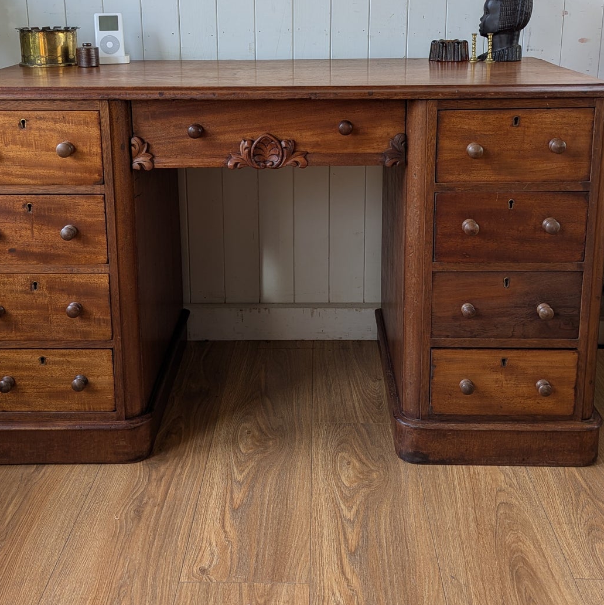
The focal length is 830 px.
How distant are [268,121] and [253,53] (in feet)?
2.20

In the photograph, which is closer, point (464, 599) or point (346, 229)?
point (464, 599)

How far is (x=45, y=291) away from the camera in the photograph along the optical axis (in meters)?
1.87

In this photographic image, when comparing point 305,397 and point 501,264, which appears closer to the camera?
point 501,264

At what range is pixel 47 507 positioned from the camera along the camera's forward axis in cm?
181

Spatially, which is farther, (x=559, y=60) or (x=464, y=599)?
(x=559, y=60)

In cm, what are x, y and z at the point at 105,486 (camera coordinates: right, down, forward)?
(-44, 41, 189)

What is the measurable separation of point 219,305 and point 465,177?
1.09m

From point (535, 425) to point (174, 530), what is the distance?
0.85 metres

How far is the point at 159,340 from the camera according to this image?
221cm

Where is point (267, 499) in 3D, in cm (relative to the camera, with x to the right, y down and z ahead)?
(-8, 43, 184)

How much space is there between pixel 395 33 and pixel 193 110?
84 cm

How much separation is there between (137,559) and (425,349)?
78cm

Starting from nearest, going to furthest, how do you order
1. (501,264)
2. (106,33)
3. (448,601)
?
(448,601) → (501,264) → (106,33)

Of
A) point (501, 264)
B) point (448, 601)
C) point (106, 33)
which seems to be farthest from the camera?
point (106, 33)

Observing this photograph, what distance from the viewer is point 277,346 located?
2.65m

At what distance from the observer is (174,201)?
8.06ft

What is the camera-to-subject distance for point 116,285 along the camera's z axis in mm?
1869

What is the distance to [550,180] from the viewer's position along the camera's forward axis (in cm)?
181

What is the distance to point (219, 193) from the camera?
254 centimetres

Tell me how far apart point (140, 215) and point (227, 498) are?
2.22ft

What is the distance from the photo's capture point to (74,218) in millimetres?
1819

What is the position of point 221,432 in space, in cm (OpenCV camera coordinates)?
(-21, 33, 213)
